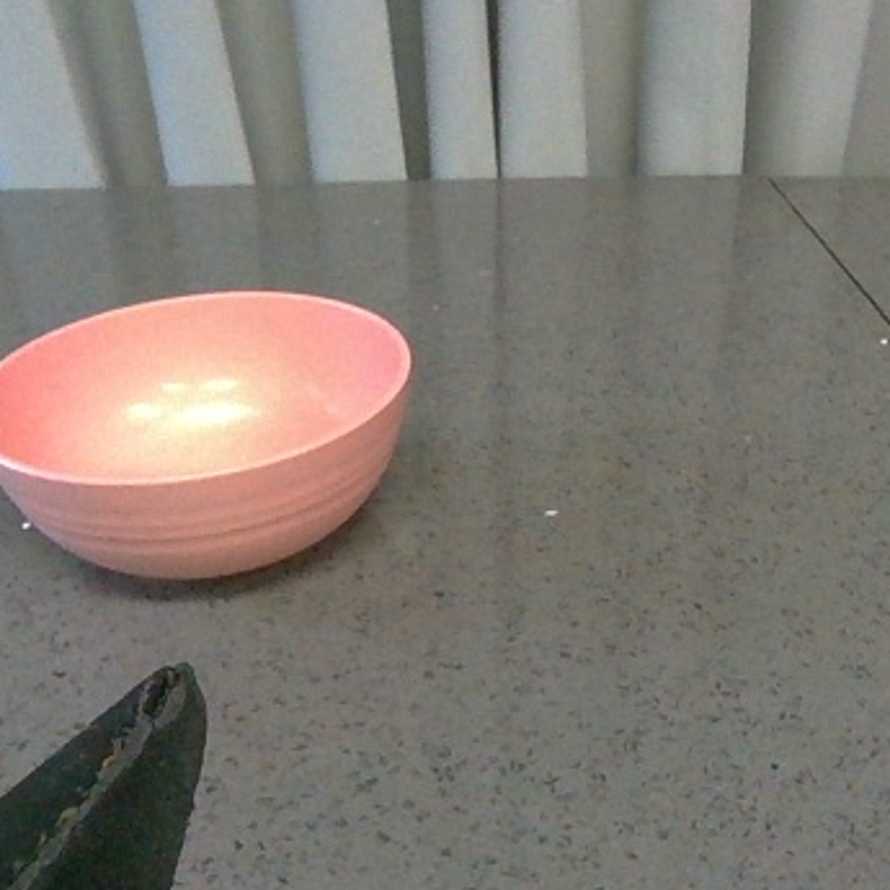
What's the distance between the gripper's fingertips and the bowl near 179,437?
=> About 31.6 cm.
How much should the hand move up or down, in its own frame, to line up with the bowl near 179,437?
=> 11.8 cm down.
